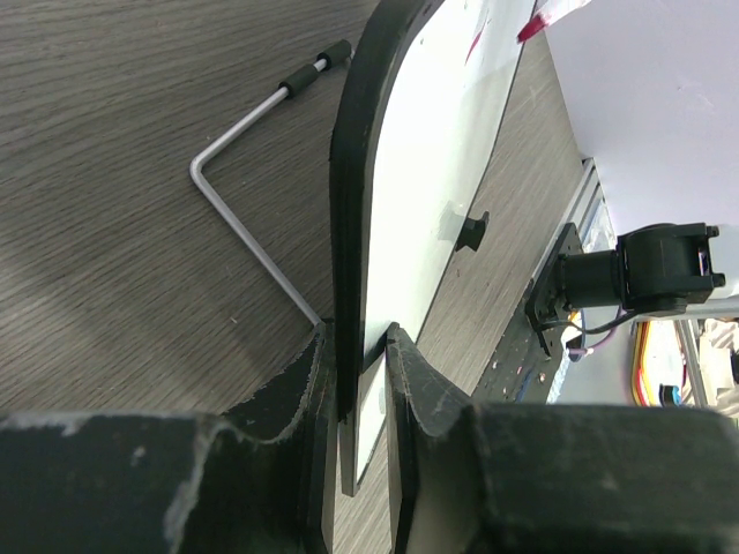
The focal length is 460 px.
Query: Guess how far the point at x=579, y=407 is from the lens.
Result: That's 0.035 meters.
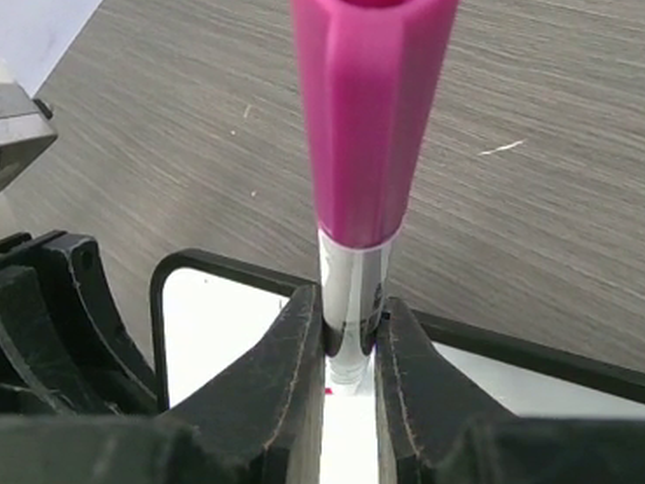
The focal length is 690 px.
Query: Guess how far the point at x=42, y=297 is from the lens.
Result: That's 0.262 meters.
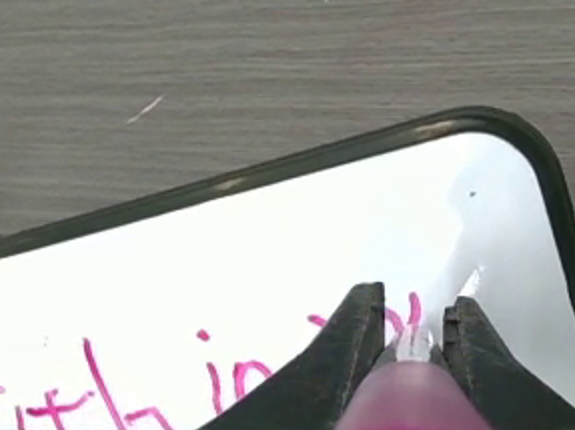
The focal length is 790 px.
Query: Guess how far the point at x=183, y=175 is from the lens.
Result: That's 0.405 meters.
